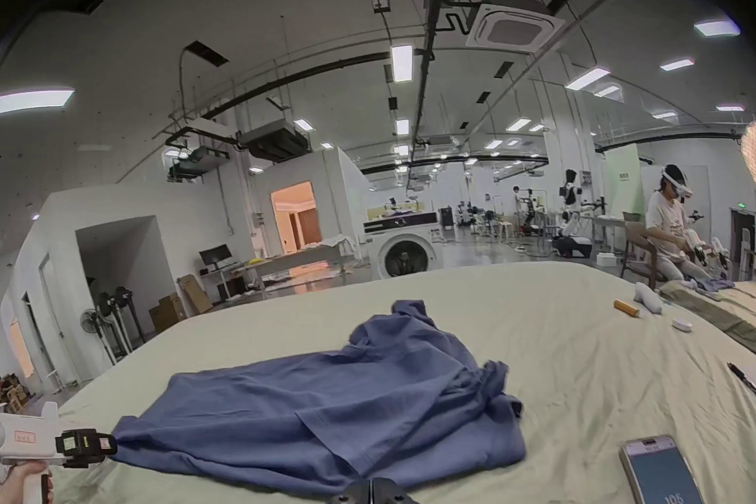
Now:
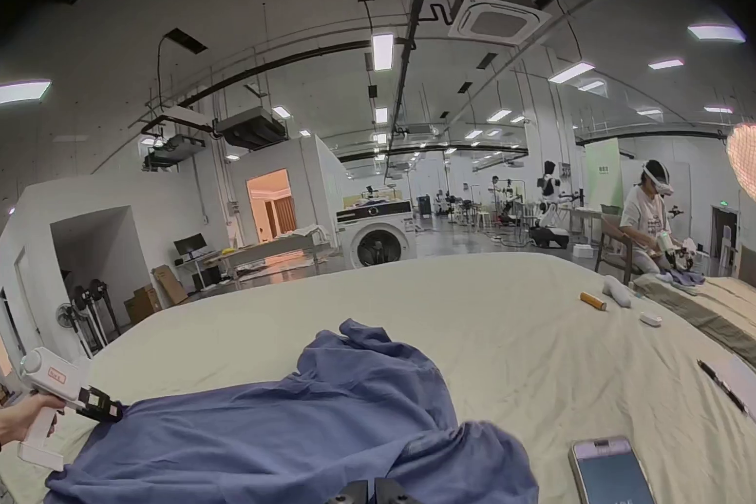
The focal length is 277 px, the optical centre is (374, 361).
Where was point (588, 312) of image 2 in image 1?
[623, 318]
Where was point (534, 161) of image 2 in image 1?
[554, 170]
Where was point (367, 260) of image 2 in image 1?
[393, 270]
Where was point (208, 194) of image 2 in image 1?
[233, 206]
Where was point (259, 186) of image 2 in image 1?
[284, 198]
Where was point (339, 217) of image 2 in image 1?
[367, 227]
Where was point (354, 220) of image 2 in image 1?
[382, 231]
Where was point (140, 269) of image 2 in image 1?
[165, 278]
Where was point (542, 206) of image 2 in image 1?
[565, 216]
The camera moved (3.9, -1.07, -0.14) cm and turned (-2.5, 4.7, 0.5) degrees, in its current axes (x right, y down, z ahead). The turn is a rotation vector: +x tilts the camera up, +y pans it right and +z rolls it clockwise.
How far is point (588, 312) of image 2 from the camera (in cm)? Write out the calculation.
In image 1: (623, 318)
Lens distortion: too large to triangulate
Estimated depth ≈ 46.4 cm
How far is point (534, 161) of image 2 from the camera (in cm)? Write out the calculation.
In image 1: (554, 170)
Lens distortion: too large to triangulate
Estimated depth ≈ 491.2 cm
